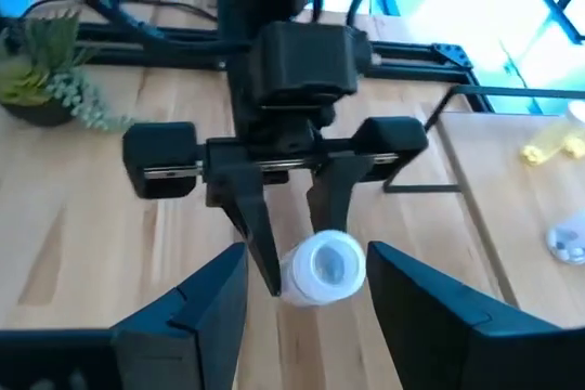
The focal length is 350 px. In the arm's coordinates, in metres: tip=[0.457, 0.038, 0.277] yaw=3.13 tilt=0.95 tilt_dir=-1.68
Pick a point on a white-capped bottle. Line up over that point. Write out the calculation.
White-capped bottle: at (324, 264)
Going straight down, the gripper lands at: (254, 371)
Error right in the image ≈ 0.018 m
Error up in the image ≈ 0.018 m
Image right, in the arm's axes = (cos(yaw), sin(yaw)) = (cos(3.13), sin(3.13)) = (-1.000, 0.012)
Image up, in the arm's axes = (-sin(yaw), cos(yaw)) = (-0.012, -1.000)
Move = error right * image right + error up * image up = 0.018 * (-1.000, 0.012) + 0.018 * (-0.012, -1.000) = (-0.018, -0.018) m
Target = tip + move = (0.457, 0.038) + (-0.018, -0.018) = (0.439, 0.020) m
Length of the move = sqrt((-0.018)^2 + (-0.018)^2) = 0.025 m
Lined up to begin with (within 0.02 m)? 0.025 >= 0.02, so no
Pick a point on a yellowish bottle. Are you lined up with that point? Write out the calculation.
Yellowish bottle: at (582, 118)
Going straight down, the gripper lands at: (254, 371)
Error right in the image ≈ 0.250 m
Error up in the image ≈ 0.165 m
Image right, in the arm's axes = (cos(yaw), sin(yaw)) = (cos(3.13), sin(3.13)) = (-1.000, 0.012)
Image up, in the arm's axes = (-sin(yaw), cos(yaw)) = (-0.012, -1.000)
Move = error right * image right + error up * image up = 0.250 * (-1.000, 0.012) + 0.165 * (-0.012, -1.000) = (-0.252, -0.162) m
Target = tip + move = (0.457, 0.038) + (-0.252, -0.162) = (0.205, -0.124) m
Length of the move = sqrt((-0.252)^2 + (-0.162)^2) = 0.300 m
Lined up (within 0.02 m)? 0.300 >= 0.02, so no
